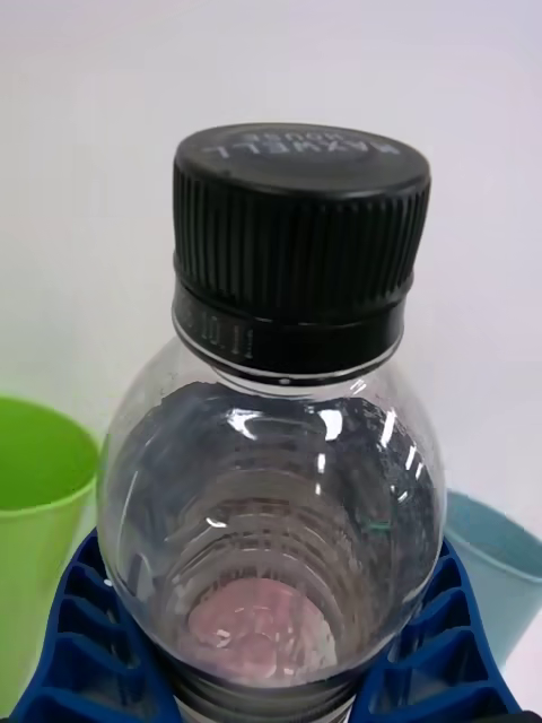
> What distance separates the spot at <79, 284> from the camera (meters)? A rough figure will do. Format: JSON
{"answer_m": 0.38}
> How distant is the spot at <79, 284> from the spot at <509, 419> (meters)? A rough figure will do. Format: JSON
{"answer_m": 0.59}
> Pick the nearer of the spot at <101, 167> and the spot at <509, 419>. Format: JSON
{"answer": "spot at <101, 167>"}
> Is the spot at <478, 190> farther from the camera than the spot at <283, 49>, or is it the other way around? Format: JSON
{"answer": "spot at <478, 190>"}
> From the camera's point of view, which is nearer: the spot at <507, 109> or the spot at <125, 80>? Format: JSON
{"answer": "spot at <125, 80>"}
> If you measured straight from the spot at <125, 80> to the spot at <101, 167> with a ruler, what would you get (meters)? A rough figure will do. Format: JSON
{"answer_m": 0.07}
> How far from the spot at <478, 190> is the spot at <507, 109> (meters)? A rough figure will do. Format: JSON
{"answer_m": 0.09}
